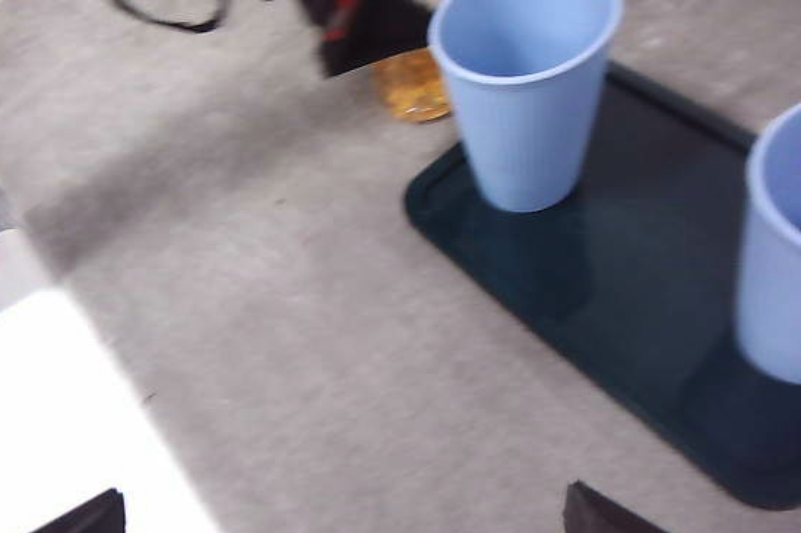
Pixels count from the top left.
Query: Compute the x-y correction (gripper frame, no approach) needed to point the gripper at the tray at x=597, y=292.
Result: right by 133 mm; down by 27 mm
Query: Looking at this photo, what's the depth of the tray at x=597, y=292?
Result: ~350 mm
